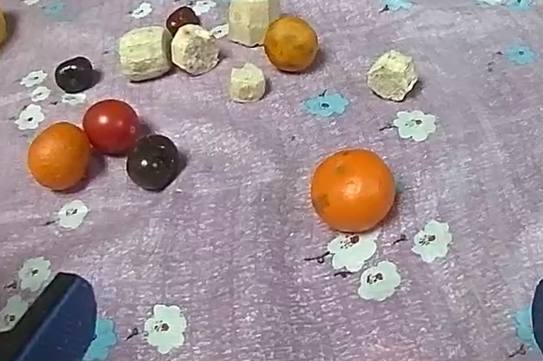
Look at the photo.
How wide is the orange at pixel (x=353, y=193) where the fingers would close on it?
1.3 inches
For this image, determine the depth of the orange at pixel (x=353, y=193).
7.8 inches
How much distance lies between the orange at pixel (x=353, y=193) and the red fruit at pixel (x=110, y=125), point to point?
5.1 inches
